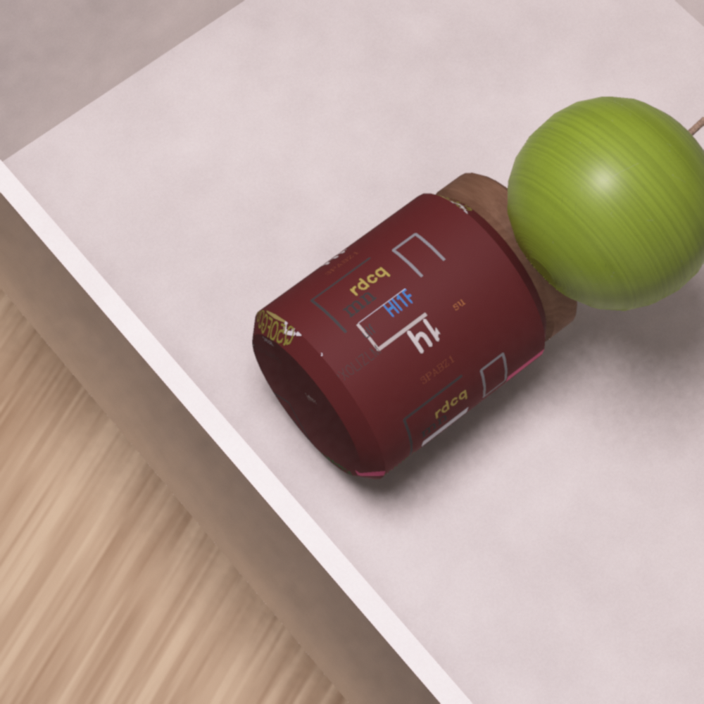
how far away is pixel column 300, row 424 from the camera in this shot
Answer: 71.2 cm
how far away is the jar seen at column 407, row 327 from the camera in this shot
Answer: 66.4 cm
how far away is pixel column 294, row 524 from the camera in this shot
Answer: 58.4 cm
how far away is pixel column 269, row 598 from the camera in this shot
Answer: 68.4 cm
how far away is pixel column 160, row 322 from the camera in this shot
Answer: 74.6 cm
